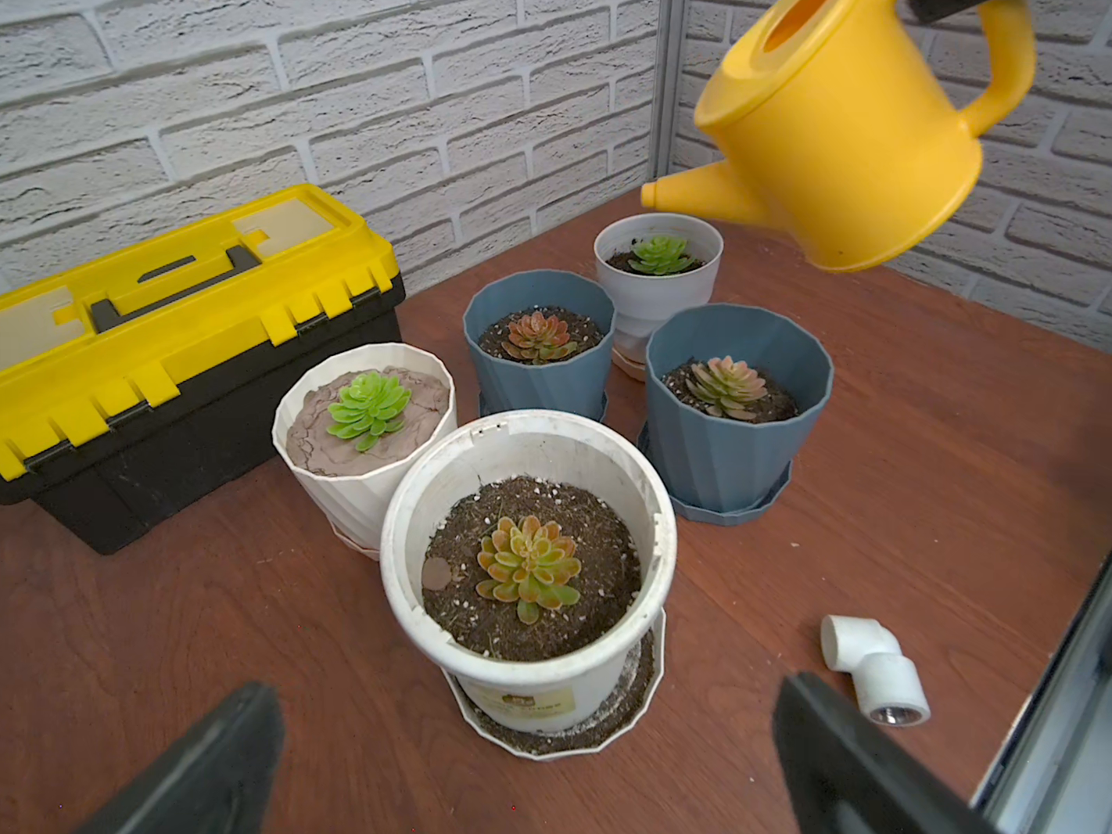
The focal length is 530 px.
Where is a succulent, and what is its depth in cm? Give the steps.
Pixel: (525, 555)
Opposite edges: (486, 570), (579, 570)
Apparent size = 579 − 486 = 93 px
Physical size ≈ 5.6 cm
Distance = focal length × physical size ÷ apparent size = 530 × 5.6 ÷ 93 = 31.9 cm
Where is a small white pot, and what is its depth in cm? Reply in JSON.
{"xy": [353, 500], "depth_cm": 37.5}
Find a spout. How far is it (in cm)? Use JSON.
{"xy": [708, 193], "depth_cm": 30.5}
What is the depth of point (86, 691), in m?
0.39
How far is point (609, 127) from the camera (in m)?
0.87
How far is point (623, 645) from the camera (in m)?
0.24
